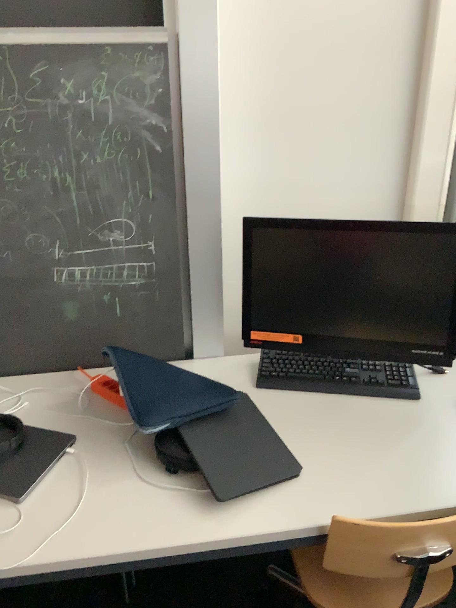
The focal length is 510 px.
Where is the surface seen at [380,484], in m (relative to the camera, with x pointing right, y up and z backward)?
(0.33, -0.41, -1.10)

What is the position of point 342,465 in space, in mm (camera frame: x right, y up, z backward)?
(263, -385, -1162)

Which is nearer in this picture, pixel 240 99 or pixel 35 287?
pixel 35 287

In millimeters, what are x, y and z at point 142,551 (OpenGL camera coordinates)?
(-162, -486, -974)

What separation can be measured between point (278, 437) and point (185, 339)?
1.62 feet

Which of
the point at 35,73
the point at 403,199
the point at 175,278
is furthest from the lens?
the point at 403,199

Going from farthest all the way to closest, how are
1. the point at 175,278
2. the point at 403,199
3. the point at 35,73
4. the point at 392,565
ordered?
the point at 403,199 → the point at 175,278 → the point at 35,73 → the point at 392,565

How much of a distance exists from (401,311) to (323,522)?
61 cm

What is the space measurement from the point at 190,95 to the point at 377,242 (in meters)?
0.62

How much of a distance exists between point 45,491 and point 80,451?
0.46 ft

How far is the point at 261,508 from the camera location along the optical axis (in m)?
1.05

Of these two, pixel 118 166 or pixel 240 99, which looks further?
pixel 240 99

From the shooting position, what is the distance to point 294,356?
1.52 metres

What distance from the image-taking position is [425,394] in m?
1.40

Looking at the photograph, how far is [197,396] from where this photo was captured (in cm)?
122

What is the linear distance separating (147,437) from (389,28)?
1.39 meters

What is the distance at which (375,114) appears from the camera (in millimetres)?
1645

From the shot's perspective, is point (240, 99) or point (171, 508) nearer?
point (171, 508)

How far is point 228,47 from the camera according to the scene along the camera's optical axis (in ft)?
4.94

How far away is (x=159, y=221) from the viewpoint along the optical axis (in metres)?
1.44

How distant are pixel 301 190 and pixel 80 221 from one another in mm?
744

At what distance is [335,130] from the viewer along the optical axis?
165cm

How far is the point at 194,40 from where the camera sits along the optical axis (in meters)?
1.27
